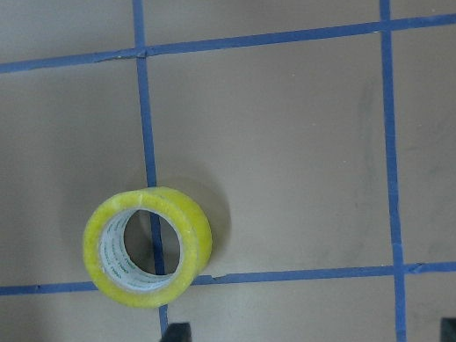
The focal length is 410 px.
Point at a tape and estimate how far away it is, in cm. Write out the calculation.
Location: (135, 287)
Edges: (83, 247), (210, 247)
Span in pixels = 210 - 83 = 127 px
Physical span ~ 11.6 cm
Distance = focal length * physical span / span in pixels = 410 * 11.6 / 127 = 37.4 cm
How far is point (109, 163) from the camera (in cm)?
42.1
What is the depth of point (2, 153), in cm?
43.0
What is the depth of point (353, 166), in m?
0.399
